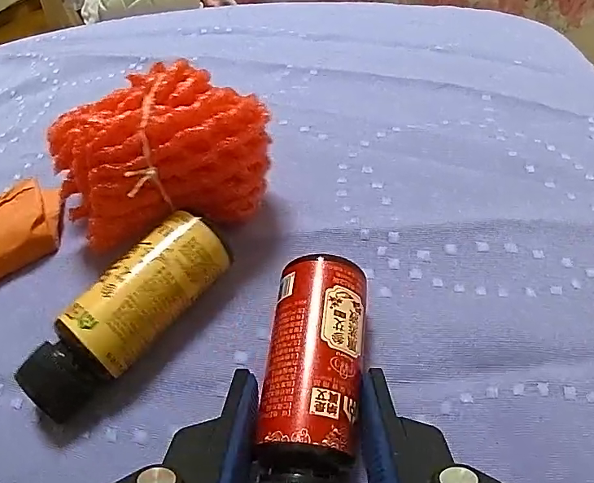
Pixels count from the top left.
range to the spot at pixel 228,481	3.0in
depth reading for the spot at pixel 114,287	5.0in
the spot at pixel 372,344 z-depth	5.3in
